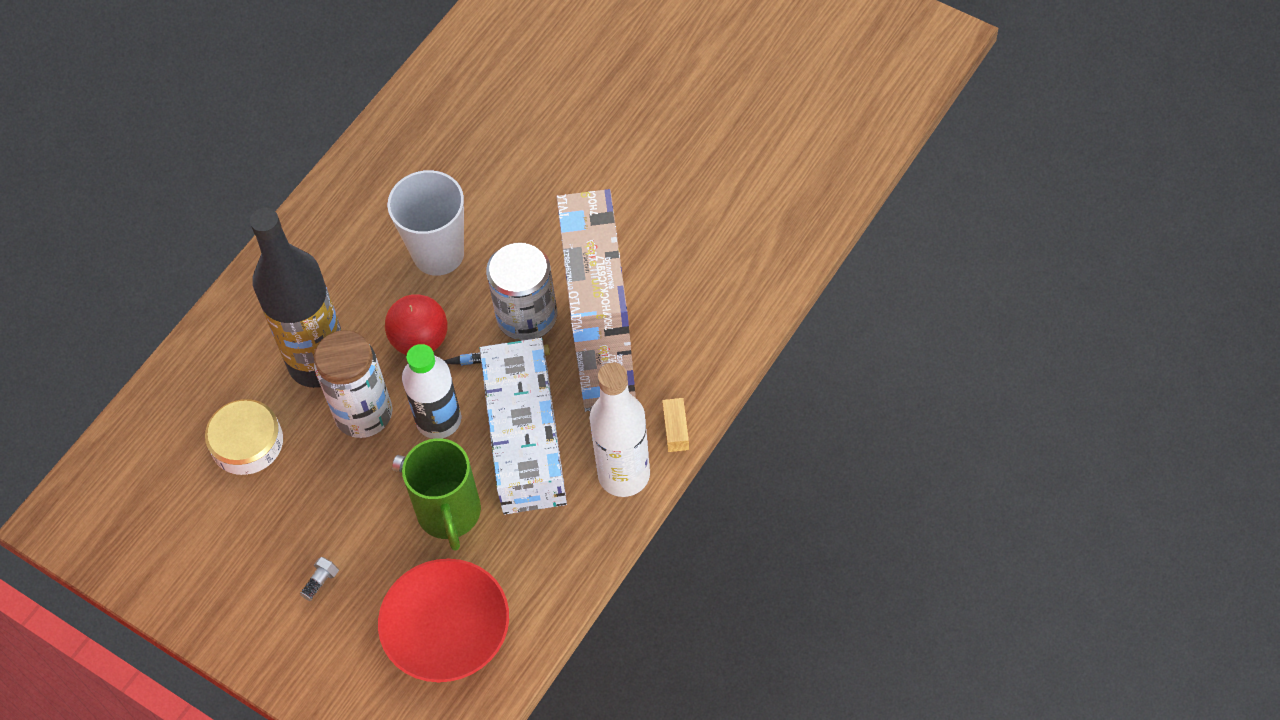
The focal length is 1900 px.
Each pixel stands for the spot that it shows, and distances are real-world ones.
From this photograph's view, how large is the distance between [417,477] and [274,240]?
12.35 inches

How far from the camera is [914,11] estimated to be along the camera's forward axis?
2492 millimetres

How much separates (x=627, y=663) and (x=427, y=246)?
100.8cm

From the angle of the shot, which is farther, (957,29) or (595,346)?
(957,29)

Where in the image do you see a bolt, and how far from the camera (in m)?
(319, 577), 2.109 m

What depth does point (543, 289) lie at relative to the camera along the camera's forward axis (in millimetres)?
2191

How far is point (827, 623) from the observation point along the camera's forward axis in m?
3.03

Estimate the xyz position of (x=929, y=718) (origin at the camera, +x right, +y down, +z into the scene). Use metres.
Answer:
(0.449, 0.556, 2.946)

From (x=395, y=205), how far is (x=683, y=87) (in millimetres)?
428

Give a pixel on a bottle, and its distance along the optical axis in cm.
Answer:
(431, 393), 212.0 cm

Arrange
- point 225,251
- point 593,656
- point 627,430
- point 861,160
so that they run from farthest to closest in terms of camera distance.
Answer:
point 225,251, point 593,656, point 861,160, point 627,430

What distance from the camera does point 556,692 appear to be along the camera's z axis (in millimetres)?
2993

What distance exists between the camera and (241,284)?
232.8cm

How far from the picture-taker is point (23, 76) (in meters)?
3.65

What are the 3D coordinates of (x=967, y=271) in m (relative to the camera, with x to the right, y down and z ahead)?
(0.576, -0.156, 3.344)

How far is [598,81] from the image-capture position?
2458 mm

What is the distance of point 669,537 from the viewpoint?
311.7 centimetres

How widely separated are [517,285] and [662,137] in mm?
347

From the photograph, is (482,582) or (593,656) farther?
(593,656)
